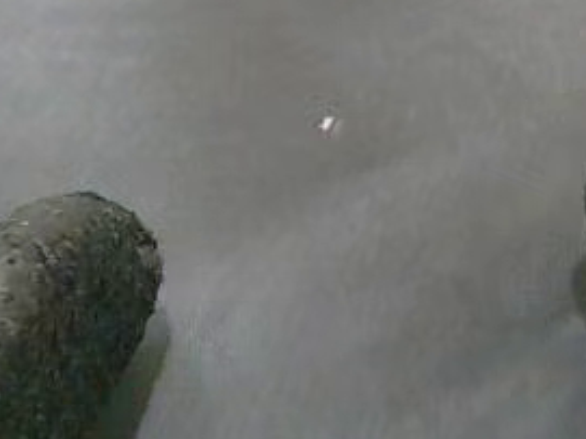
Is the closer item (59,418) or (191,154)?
(59,418)

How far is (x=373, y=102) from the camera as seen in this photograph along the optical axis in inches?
5.59

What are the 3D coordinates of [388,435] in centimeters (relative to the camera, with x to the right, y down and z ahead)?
(1.1, 2.5, 10.7)

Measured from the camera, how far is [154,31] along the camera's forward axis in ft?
0.503

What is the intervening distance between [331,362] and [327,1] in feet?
0.240

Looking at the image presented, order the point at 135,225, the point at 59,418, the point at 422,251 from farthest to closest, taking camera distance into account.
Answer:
the point at 422,251 → the point at 135,225 → the point at 59,418

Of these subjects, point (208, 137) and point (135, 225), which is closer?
point (135, 225)

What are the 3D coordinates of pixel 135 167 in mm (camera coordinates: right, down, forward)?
(-24, -8, 134)

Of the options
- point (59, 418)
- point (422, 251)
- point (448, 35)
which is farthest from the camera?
point (448, 35)

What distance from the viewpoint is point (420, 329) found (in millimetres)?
116

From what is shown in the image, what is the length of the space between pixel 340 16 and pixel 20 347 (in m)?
0.100

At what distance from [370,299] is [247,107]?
4.1 centimetres

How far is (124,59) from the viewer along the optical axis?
0.149 metres

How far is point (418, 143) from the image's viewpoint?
0.448 ft

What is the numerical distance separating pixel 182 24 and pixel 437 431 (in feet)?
0.276

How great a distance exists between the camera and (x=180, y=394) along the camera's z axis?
11.0cm

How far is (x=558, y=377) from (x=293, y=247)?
39 millimetres

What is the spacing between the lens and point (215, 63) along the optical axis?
0.148m

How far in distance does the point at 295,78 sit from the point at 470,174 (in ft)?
0.111

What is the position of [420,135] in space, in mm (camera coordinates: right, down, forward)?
(20, -13, 138)

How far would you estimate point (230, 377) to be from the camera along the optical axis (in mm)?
112

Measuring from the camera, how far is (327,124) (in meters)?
0.139

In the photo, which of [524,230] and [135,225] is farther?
[524,230]
